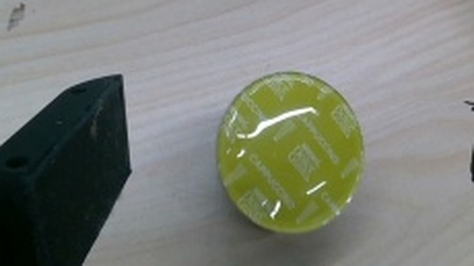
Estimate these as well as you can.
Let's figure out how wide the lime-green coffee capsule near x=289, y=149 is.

4.7 centimeters wide.

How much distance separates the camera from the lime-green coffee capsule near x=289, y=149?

Estimated at 14.6 centimeters.

